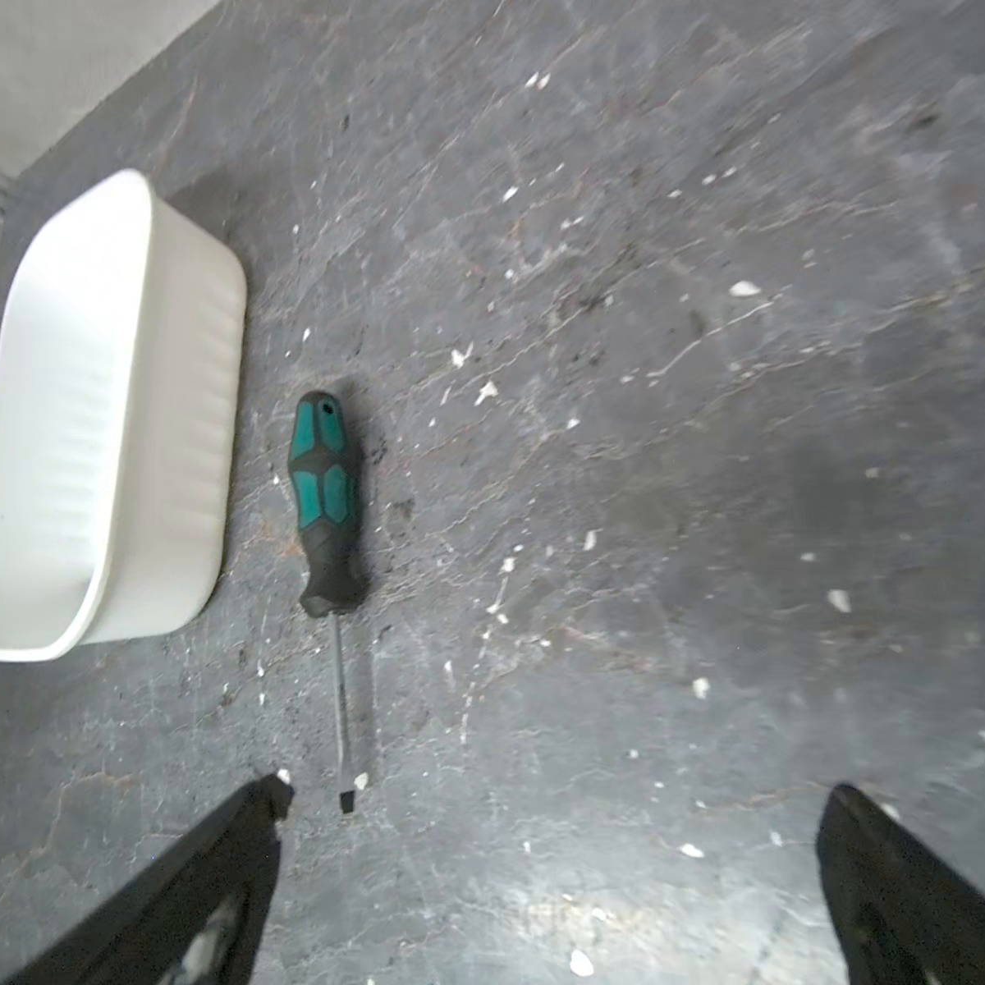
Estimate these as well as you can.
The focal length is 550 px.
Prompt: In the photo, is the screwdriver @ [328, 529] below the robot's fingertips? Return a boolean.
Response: False

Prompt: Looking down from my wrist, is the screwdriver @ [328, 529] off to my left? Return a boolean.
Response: True

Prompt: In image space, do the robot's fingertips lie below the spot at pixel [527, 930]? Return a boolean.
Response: False

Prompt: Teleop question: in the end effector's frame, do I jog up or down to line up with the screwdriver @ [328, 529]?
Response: Down

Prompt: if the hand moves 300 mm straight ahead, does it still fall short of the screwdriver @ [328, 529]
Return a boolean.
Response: False

